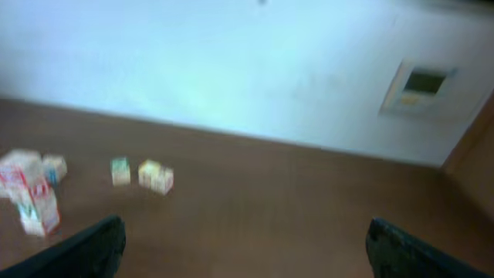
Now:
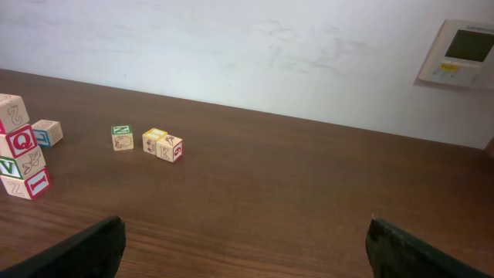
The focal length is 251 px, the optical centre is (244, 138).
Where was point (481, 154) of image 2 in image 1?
[438, 172]
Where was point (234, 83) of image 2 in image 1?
[220, 111]
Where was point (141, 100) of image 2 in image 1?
[135, 129]
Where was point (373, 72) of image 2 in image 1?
[343, 103]
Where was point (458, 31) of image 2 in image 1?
[413, 70]
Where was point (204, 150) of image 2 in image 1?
[192, 181]
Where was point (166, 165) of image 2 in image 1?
[159, 198]
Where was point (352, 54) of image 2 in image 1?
[324, 88]
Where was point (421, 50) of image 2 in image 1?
[383, 85]
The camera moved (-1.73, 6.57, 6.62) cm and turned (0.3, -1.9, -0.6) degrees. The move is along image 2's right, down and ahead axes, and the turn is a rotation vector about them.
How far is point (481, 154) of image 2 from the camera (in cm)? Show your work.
In image 1: (438, 172)
Lens distortion: small
With the camera's turn undone = (438, 172) rotated by (-0.3, 1.9, 0.6) degrees = (451, 176)
Disparity in x = 451 - 481 = -30 px
Pixels from centre = 451 - 244 = 207 px
Depth = (focal length * move right - pixels from centre * move ahead) / disparity = (251 * (-1.73) - 207 * 6.62) / (-30) = (-434.23 - 1370.34) / (-30) = -1804.57 / (-30) = 60.2 cm
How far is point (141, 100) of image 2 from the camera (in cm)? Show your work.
In image 1: (135, 129)
Lens distortion: small
With the camera's turn undone = (135, 129) rotated by (-0.3, 1.9, 0.6) degrees = (145, 129)
Disparity in y = 129 - 100 = 29 px
Pixels from centre = 129 - 138 = -9 px
Depth = (focal length * move down - pixels from centre * move ahead) / disparity = (251 * 6.57 - (-9) * 6.62) / 29 = (1649.07 - (-59.58)) / 29 = 1708.65 / 29 = 58.9 cm
